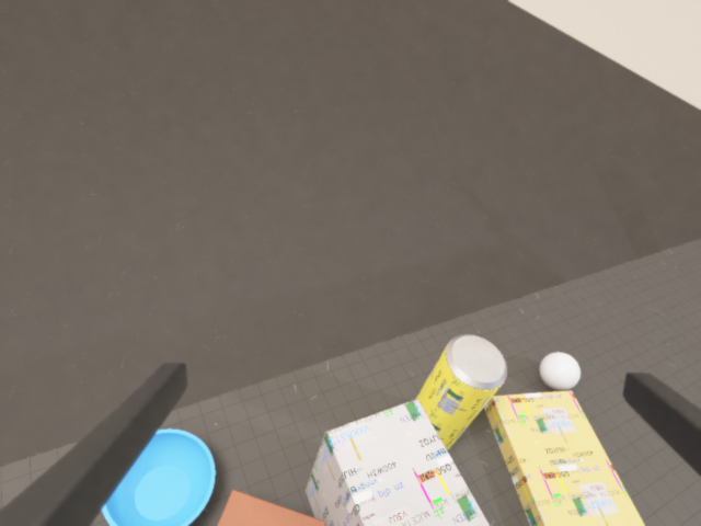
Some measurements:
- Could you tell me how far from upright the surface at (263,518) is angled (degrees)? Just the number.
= 90
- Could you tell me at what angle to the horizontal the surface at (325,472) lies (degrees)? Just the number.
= 90
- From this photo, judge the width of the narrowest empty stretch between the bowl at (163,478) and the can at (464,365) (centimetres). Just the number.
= 18
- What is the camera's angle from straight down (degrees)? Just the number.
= 46
